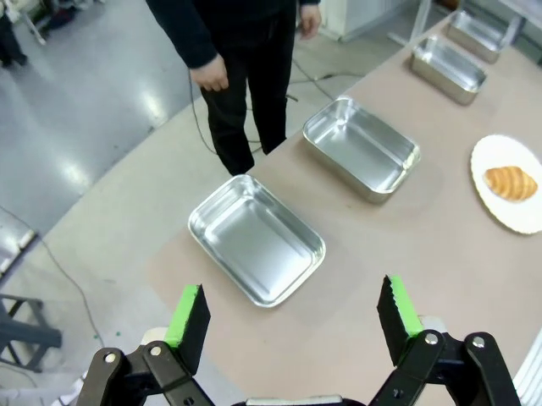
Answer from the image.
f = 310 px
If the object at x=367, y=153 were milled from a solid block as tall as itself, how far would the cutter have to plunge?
0.051 meters
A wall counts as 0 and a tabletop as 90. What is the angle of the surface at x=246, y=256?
89 degrees
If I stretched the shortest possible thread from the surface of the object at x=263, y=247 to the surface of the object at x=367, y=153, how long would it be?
0.099 meters
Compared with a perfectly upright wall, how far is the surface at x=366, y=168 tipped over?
88 degrees
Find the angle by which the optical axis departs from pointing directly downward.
26 degrees
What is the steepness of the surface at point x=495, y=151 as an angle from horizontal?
8 degrees
